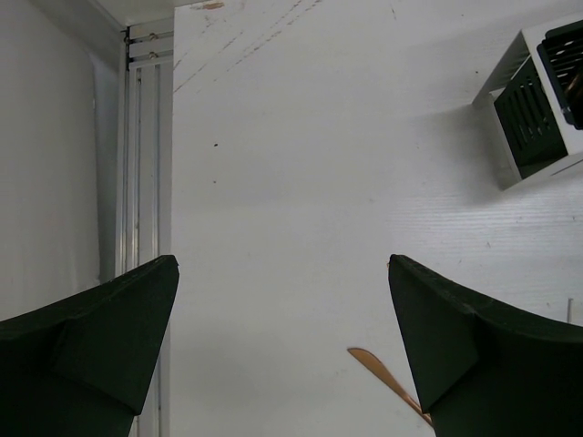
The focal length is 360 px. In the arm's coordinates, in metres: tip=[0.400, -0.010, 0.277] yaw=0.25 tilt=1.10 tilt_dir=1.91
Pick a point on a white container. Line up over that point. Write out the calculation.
White container: pixel (538, 110)
Where the gripper would land: (331, 283)
Gap right in the picture ~ 0.187 m
Gap up in the picture ~ 0.138 m
Picture right, in the arm's axes = (cos(yaw), sin(yaw)) = (cos(0.25), sin(0.25)) = (0.969, 0.247)
Picture up, in the arm's axes = (-sin(yaw), cos(yaw)) = (-0.247, 0.969)
Move = gap right * picture right + gap up * picture up = 0.187 * (0.969, 0.247) + 0.138 * (-0.247, 0.969) = (0.147, 0.180) m
New position = tip + move = (0.400, -0.010) + (0.147, 0.180) = (0.547, 0.170) m
Distance to move = sqrt(0.147**2 + 0.180**2) = 0.232 m
Lined up before moving (within 0.02 m)? 0.232 >= 0.02, so no
